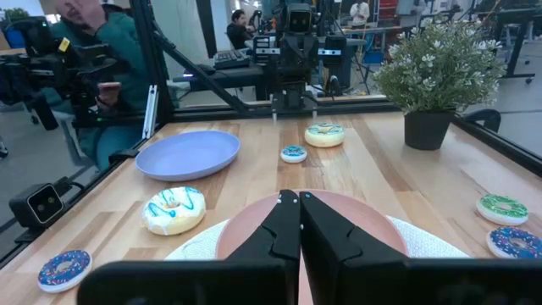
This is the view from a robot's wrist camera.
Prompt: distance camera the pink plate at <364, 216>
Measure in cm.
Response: Maybe 33 cm.

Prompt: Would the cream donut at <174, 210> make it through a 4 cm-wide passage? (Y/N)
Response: N.

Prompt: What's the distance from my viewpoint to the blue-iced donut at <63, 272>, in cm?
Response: The camera is 29 cm from the blue-iced donut at <63, 272>.

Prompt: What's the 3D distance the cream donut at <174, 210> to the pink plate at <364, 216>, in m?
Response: Best guess: 0.24 m.

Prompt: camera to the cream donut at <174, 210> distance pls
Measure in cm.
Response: The cream donut at <174, 210> sits about 35 cm away.

